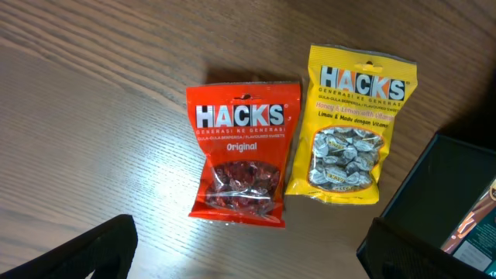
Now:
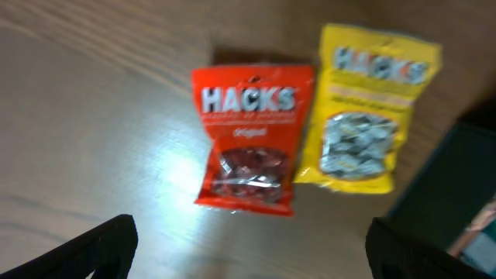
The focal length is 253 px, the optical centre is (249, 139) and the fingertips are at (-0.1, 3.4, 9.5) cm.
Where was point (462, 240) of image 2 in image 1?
[447, 247]
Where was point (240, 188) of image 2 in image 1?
[233, 200]
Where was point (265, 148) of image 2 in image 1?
[256, 162]
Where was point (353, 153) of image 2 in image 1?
[341, 166]
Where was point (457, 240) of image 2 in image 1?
[443, 247]
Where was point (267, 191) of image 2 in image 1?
[260, 203]
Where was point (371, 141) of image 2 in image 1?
[358, 154]
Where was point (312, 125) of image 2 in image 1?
[301, 139]
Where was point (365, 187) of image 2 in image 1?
[353, 198]
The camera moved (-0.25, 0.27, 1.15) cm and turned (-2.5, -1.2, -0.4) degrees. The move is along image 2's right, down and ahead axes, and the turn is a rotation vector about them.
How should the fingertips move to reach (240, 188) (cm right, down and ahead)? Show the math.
In image 1: (233, 200)
Lens distortion: small
With the camera's turn undone = (233, 200) rotated by (2.5, 1.2, 0.4) degrees = (238, 188)
Shift in x = 238 - 240 = -2 px, too small to triangulate
Estimated depth ≈ 26.0 cm
Right of the camera = (x - centre x) · depth / focal length = (240 - 249) · 26.0 / 253 = -0.9 cm
Down from the camera = (y - centre y) · depth / focal length = (188 - 139) · 26.0 / 253 = 5.0 cm
Offset = (right, down, depth) - fingertips = (-0.9, 5.0, 26.0) - (-0.1, 3.4, 9.5) = (-0.8, 1.6, 16.5) cm
Between the fingers? no
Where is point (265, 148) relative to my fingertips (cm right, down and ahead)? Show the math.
In image 1: (256, 162)
Lens distortion: small
With the camera's turn undone = (256, 162) rotated by (2.5, 1.2, 0.4) degrees = (261, 151)
Shift in x = 261 - 265 = -4 px, too small to triangulate
Estimated depth ≈ 24.6 cm
Right of the camera = (x - centre x) · depth / focal length = (265 - 249) · 24.6 / 253 = 1.6 cm
Down from the camera = (y - centre y) · depth / focal length = (148 - 139) · 24.6 / 253 = 0.9 cm
Offset = (right, down, depth) - fingertips = (1.6, 0.9, 24.6) - (-0.1, 3.4, 9.5) = (1.7, -2.5, 15.1) cm
Between the fingers? no
